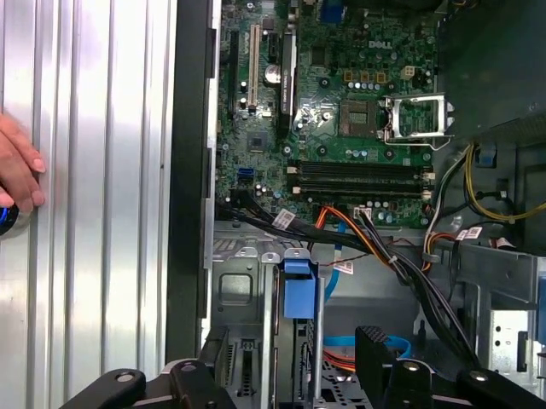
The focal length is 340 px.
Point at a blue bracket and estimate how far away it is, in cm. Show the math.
Location: (300, 281)
Opposite edges: (299, 260), (299, 318)
Size in pixels = 318 − 260 = 58 px
Actual size ≈ 4.0 cm
Distance from the camera = focal length × actual size / size in pixels = 340 × 4.0 / 58 = 23.4 cm
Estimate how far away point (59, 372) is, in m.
0.38
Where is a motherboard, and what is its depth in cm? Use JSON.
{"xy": [310, 66], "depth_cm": 37.1}
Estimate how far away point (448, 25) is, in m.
0.37
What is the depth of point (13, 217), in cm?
34.7
